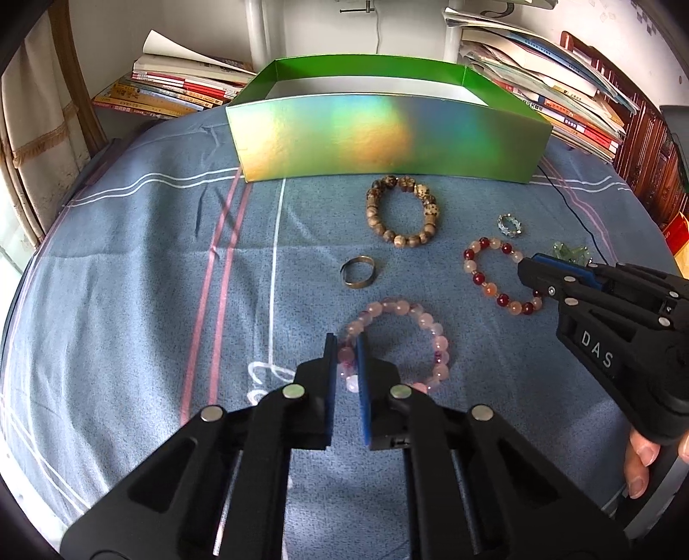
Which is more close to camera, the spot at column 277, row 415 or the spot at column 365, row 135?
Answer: the spot at column 277, row 415
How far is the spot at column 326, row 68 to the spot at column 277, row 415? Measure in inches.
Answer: 14.7 inches
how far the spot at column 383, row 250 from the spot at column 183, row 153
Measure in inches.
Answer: 10.5 inches
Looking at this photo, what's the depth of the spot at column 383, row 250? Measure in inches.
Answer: 6.5 inches
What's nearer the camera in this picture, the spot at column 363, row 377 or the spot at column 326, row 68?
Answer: the spot at column 363, row 377
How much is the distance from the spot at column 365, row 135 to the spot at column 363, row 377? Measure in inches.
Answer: 6.5 inches
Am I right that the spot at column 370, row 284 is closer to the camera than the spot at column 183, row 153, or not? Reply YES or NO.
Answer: YES
